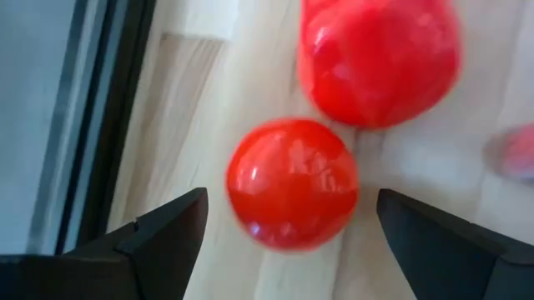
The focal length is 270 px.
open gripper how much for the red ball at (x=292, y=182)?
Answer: Around 5.3 centimetres, I'd say.
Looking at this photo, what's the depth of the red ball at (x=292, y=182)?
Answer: Looks like 9.7 centimetres.
